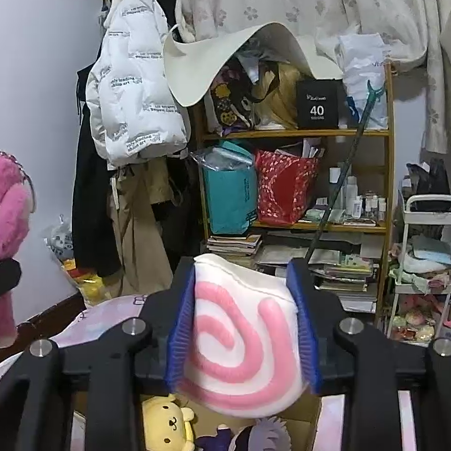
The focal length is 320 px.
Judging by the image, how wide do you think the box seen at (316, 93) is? Somewhere near 13.8 centimetres.
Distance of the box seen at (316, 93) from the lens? Around 99.6 centimetres.
